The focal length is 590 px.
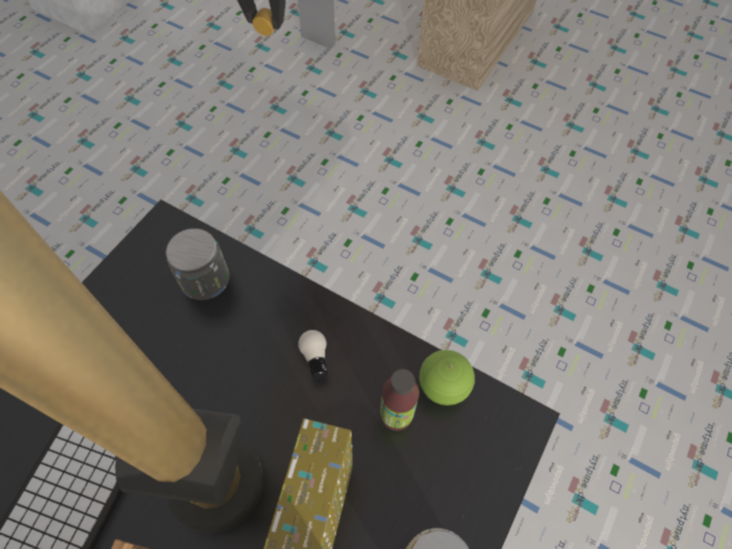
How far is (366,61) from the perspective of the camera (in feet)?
7.517

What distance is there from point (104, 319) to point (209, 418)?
29.5 centimetres

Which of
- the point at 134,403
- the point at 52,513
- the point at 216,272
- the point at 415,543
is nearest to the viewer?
the point at 134,403

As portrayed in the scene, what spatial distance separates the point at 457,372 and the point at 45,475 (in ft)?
1.927

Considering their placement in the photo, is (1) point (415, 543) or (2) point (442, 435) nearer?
(1) point (415, 543)

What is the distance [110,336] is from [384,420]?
0.533 m

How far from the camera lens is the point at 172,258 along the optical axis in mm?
892

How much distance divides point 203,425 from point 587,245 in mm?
1555

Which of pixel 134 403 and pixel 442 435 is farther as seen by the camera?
pixel 442 435

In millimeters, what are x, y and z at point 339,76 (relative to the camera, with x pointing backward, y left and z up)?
(-2250, 99, 754)

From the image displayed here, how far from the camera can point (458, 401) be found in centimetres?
84.9

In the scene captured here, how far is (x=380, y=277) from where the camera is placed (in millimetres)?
1819

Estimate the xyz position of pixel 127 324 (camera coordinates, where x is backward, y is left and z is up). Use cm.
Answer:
(-94.6, 38.2, -8.0)

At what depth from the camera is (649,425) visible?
1602 millimetres

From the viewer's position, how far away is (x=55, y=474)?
81.5 cm

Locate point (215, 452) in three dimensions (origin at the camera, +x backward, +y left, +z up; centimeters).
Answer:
(-61.5, 15.7, -18.5)

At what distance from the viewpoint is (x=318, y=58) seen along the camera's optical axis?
229.8cm

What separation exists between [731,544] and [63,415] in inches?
64.45

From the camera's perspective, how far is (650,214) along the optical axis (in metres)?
1.949

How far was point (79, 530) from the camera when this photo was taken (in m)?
0.783

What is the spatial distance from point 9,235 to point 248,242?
1619 millimetres

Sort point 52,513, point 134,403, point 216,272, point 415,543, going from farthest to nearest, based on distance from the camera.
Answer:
point 216,272 > point 52,513 > point 415,543 > point 134,403
